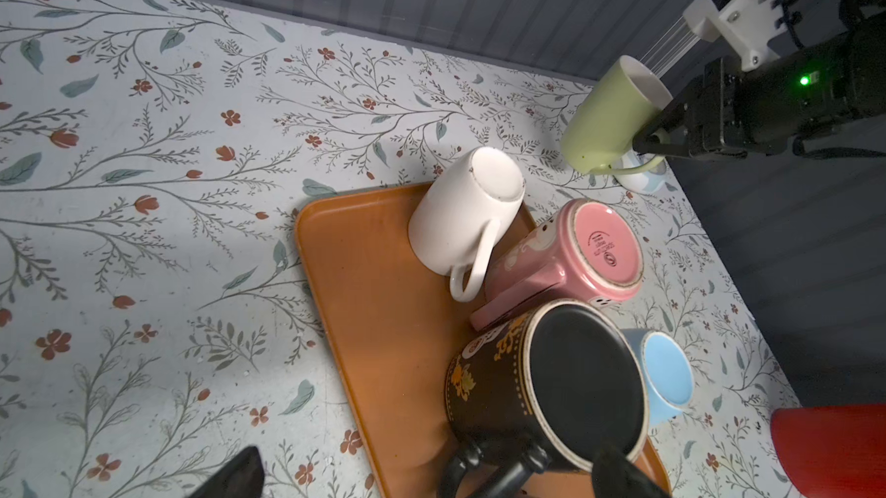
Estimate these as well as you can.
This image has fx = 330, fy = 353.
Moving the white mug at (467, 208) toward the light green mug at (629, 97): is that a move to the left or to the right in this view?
right
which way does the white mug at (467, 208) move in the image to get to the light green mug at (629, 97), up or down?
up
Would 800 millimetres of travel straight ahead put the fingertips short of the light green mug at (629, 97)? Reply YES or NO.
NO
